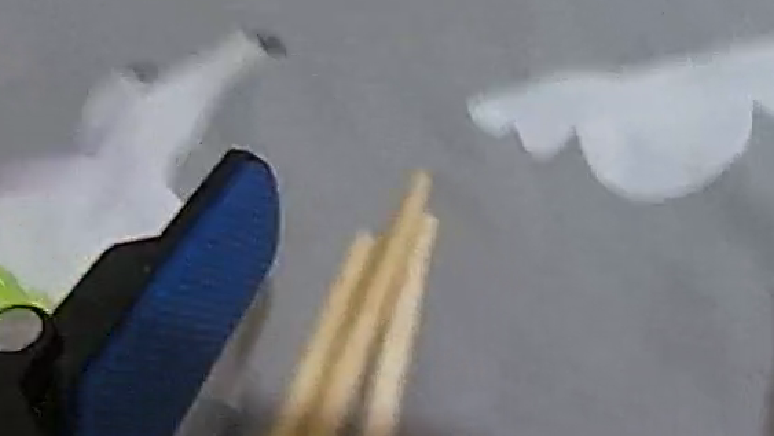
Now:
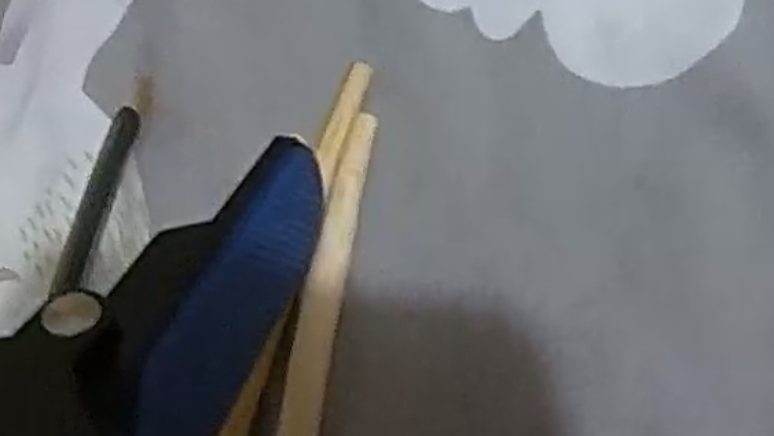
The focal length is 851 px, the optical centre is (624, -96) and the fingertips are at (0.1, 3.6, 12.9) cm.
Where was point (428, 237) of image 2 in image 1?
[484, 320]
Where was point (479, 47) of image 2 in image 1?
[525, 162]
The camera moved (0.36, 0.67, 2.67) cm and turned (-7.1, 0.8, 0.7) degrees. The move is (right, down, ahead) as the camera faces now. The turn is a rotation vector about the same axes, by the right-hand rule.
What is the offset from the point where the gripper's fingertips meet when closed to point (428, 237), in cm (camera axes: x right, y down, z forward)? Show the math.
In image 1: (484, 320)
Lens distortion: large, but it has little effect on this depth
Corrected for the turn = (484, 320) rotated by (7.1, -0.8, -0.7) degrees = (483, 199)
Parallax in x = 483 - 428 = 55 px
Pixels from centre = 483 - 624 = -141 px
Depth = (focal length * move right - pixels from centre * move ahead) / parallax = (851 * 0.36 - (-141) * 2.67) / 55 = (306.36 - (-376.47)) / 55 = 682.83 / 55 = 12.4 cm
Right of the camera: about -3.1 cm
Down from the camera: about 5.2 cm
From the fingertips = (right, down, depth) - fingertips = (-3.1, 5.2, 12.4) - (0.1, 3.6, 12.9) = (-3.2, 1.6, -0.5) cm
Between the fingers? maybe
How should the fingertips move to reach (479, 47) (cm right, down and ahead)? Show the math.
In image 1: (525, 162)
Lens distortion: small
Corrected for the turn = (525, 162) rotated by (7.1, -0.8, -0.7) degrees = (518, 52)
Parallax in x = 518 - 479 = 39 px
Pixels from centre = 518 - 624 = -106 px
Depth = (focal length * move right - pixels from centre * move ahead) / parallax = (851 * 0.36 - (-106) * 2.67) / 39 = (306.36 - (-283.02)) / 39 = 589.38 / 39 = 15.1 cm
Right of the camera = (x - centre x) * depth / focal length = (479 - 624) * 15.1 / 851 = -2.6 cm
Down from the camera = (y - centre y) * depth / focal length = (47 - (-96)) * 15.1 / 851 = 2.5 cm
From the fingertips = (right, down, depth) - fingertips = (-2.6, 2.5, 15.1) - (0.1, 3.6, 12.9) = (-2.7, -1.1, 2.2) cm
Between the fingers? no
